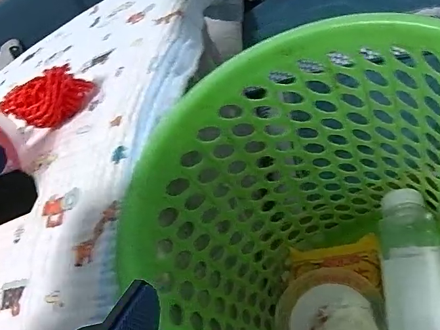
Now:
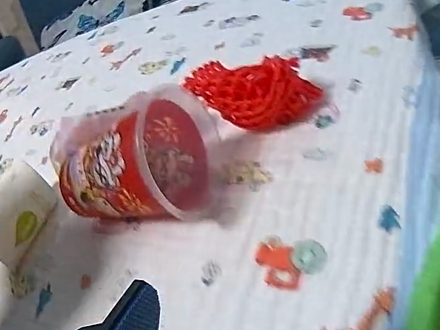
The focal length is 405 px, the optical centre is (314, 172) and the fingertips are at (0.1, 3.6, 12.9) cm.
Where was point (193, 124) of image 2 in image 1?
[8, 137]
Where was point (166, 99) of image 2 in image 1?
out of view
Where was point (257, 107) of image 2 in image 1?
[42, 107]
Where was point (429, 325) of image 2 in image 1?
[132, 218]
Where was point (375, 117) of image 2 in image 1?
[126, 88]
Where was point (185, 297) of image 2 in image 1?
[5, 257]
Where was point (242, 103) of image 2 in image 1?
[32, 107]
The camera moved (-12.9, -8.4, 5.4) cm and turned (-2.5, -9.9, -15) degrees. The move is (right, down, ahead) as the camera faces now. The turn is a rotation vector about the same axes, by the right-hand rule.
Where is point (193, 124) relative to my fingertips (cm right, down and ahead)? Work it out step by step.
In image 1: (8, 137)
Lens distortion: too large to triangulate
Depth by eye ≈ 28.9 cm
Right of the camera ≈ -9.0 cm
Down from the camera ≈ -3.5 cm
From the fingertips = (right, down, depth) - fingertips = (-9.0, -3.5, 28.9) - (0.1, 3.6, 12.9) = (-9.1, -7.1, 16.0) cm
Would the fingertips close on that exact spot? no
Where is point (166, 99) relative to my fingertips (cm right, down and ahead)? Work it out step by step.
In image 1: out of view, so can't triangulate
Depth by eye ≈ 25.5 cm
Right of the camera ≈ -9.9 cm
Down from the camera ≈ -4.9 cm
From the fingertips = (right, down, depth) - fingertips = (-9.9, -4.9, 25.5) - (0.1, 3.6, 12.9) = (-10.0, -8.5, 12.6) cm
Would the fingertips close on that exact spot? no
